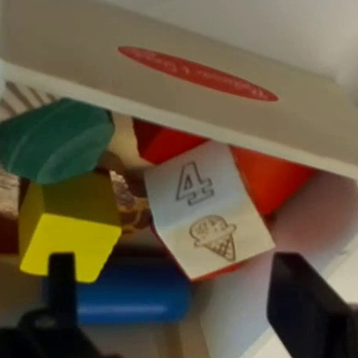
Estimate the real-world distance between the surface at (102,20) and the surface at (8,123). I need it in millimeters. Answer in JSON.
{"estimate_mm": 43}
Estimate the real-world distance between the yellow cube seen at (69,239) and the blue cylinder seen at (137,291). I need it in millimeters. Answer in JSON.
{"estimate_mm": 53}
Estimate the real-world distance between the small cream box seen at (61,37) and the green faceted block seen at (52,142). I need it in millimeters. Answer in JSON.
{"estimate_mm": 30}
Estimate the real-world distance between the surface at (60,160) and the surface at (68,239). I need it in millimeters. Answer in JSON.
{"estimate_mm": 30}
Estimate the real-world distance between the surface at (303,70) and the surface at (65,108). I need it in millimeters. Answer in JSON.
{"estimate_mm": 97}
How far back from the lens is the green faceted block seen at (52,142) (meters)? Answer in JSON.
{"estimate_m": 0.168}
